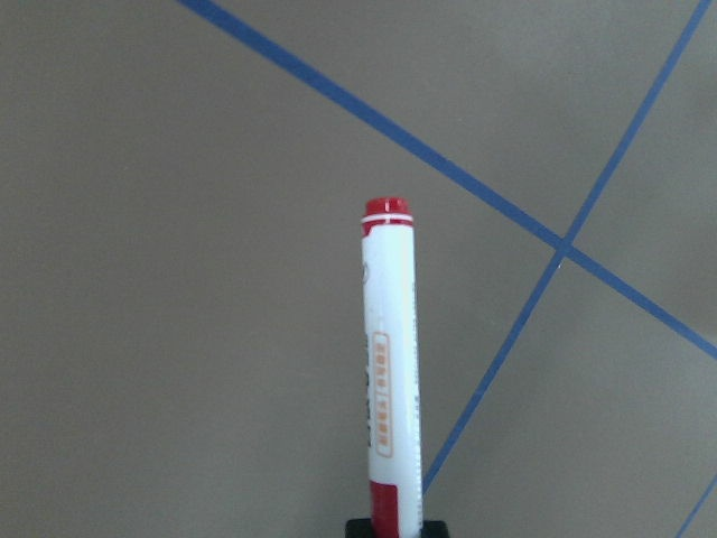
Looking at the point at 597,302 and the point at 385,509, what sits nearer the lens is the point at 385,509.
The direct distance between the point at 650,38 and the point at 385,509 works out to 41.1 cm.
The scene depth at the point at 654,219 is 45.2 cm.
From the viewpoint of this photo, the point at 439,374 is 41.3 cm away.
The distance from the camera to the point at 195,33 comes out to 27.9 cm.
